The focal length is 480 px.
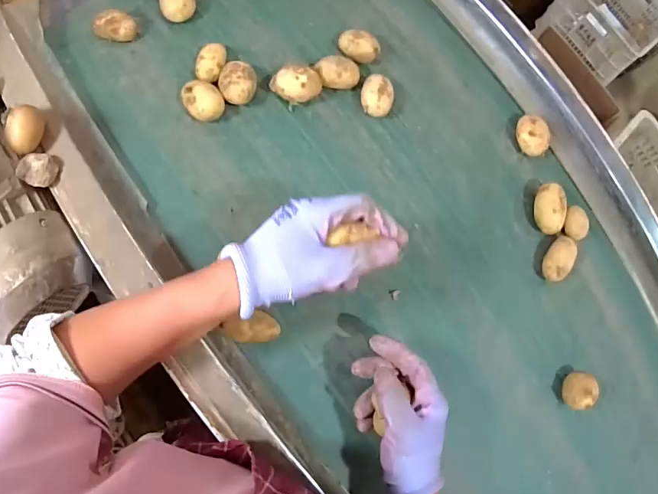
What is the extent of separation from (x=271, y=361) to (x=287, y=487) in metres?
0.174

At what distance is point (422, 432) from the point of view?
388 millimetres

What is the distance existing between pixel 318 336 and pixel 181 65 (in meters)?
0.347

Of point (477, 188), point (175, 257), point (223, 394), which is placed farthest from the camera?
point (477, 188)

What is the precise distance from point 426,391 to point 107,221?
331mm

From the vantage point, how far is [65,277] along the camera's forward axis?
38.3 cm

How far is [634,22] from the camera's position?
1.669 m

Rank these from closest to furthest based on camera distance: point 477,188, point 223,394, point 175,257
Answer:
point 223,394 < point 175,257 < point 477,188

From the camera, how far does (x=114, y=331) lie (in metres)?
0.318

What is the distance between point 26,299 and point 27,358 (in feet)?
0.254

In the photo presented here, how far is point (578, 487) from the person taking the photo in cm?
49.2

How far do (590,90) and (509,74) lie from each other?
467 mm

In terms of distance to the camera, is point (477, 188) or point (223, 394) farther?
point (477, 188)

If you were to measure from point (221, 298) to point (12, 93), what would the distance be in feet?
1.141

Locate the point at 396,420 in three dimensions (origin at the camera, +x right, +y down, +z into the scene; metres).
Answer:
(0.059, 0.147, 0.381)

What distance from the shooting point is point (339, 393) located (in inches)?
18.54

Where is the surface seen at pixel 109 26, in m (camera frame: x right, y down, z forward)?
(-0.256, -0.266, 0.477)

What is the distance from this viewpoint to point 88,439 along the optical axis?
0.272 metres

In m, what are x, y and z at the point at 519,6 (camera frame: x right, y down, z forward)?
(0.856, -1.067, 1.787)

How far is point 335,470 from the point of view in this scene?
453 mm

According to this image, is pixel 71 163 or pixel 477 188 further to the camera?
pixel 477 188

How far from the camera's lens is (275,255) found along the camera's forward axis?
1.115 feet
